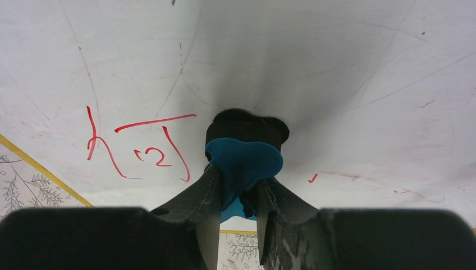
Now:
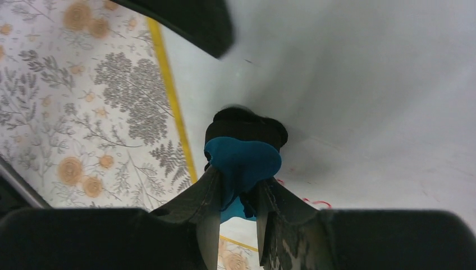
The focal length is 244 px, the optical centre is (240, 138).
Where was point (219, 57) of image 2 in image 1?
moved
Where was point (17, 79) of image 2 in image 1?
out of view
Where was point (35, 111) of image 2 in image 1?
out of view
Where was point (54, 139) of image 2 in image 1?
out of view
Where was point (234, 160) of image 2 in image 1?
moved
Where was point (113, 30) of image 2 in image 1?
out of view
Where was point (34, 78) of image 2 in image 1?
out of view
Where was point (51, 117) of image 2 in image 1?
out of view
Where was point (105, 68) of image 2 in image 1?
out of view
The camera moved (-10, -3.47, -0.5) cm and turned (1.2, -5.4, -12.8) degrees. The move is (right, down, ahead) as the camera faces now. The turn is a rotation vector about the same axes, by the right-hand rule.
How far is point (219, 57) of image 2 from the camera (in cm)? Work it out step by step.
In image 1: it moved, so can't triangulate
Depth by eye ≈ 9.9 cm
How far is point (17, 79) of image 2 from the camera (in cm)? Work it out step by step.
In image 1: out of view, so can't triangulate
Depth by eye ≈ 35.5 cm
